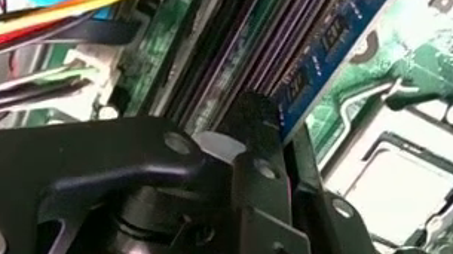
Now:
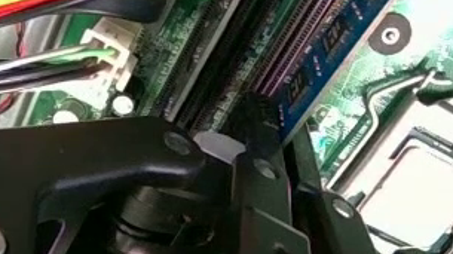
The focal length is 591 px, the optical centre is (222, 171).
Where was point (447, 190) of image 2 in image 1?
[418, 189]
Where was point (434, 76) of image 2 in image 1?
[401, 83]
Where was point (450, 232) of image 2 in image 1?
[423, 228]
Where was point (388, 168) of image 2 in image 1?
[361, 169]
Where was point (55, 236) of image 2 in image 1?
on the gripper
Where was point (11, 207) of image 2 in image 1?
on the gripper
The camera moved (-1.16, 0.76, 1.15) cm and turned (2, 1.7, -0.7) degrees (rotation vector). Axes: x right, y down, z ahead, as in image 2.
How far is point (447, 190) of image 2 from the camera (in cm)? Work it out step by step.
Same point in image 1: (418, 189)
Lens distortion: small
Corrected for the turn = (418, 189) rotated by (-2, -1.7, 0.7) degrees = (399, 212)
Parallax in x = 399 - 447 = -48 px
Pixels from centre = 399 - 222 = 177 px
Depth = (focal length * move right - pixels from centre * move ahead) / parallax = (591 * (-1.16) - 177 * 1.15) / (-48) = (-685.56 - 203.55) / (-48) = -889.11 / (-48) = 18.5 cm
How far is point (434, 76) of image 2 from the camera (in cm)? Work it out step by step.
Same point in image 1: (401, 83)
Lens distortion: small
Corrected for the turn = (401, 83) rotated by (-2, -1.7, 0.7) degrees = (382, 107)
Parallax in x = 382 - 434 = -52 px
Pixels from centre = 382 - 222 = 160 px
Depth = (focal length * move right - pixels from centre * move ahead) / parallax = (591 * (-1.16) - 160 * 1.15) / (-52) = (-685.56 - 184) / (-52) = -869.56 / (-52) = 16.7 cm
